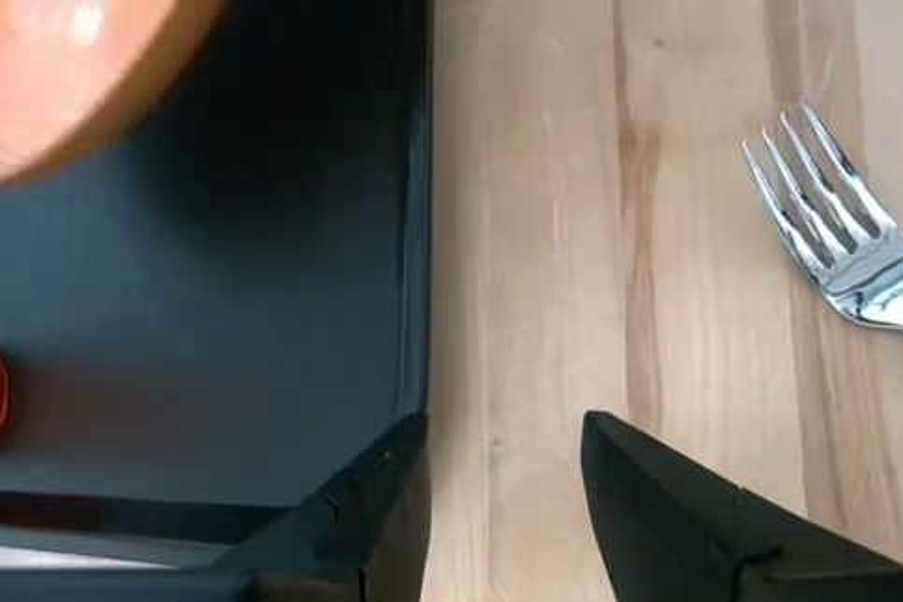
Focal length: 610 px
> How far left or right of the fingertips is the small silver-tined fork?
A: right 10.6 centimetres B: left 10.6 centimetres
A
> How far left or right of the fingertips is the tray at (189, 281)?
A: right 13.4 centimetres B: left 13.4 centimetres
B
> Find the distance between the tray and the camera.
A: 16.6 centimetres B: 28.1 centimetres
B
